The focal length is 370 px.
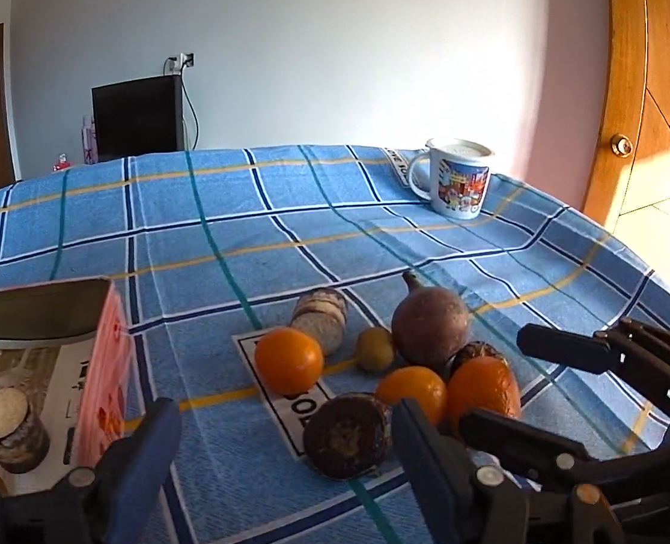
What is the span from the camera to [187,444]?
14.7 centimetres

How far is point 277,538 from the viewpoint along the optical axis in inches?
4.55

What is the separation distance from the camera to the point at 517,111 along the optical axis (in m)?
0.999

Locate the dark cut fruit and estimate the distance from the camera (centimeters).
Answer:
(347, 442), 14.2 centimeters

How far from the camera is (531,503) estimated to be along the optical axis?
2.62 inches

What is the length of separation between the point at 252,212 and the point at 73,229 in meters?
0.201

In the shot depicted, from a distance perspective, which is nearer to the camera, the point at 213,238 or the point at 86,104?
the point at 213,238

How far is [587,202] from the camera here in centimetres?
89.5

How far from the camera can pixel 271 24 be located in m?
1.224

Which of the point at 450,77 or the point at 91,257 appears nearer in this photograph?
the point at 91,257

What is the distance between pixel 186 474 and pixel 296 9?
4.955 feet

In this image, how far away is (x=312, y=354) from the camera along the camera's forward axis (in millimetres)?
183

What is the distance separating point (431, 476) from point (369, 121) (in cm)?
131.8

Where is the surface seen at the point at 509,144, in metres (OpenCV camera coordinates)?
(0.579, -0.423, 1.057)

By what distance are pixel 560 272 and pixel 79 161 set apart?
295.0 centimetres

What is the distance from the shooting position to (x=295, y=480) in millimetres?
142

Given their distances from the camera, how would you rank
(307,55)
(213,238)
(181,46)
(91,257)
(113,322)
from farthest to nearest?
(181,46), (307,55), (213,238), (91,257), (113,322)

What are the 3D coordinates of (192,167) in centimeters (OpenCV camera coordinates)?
(-16.8, -13.1, 40.9)
